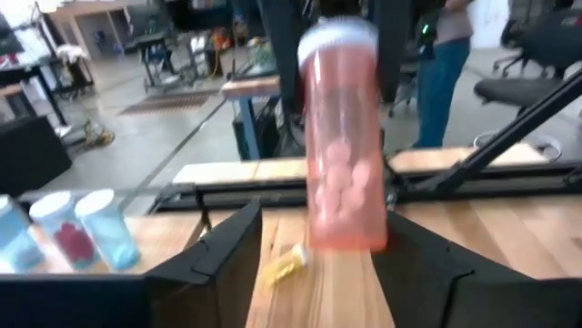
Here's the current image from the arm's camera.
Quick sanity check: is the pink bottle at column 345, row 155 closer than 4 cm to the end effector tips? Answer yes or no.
yes
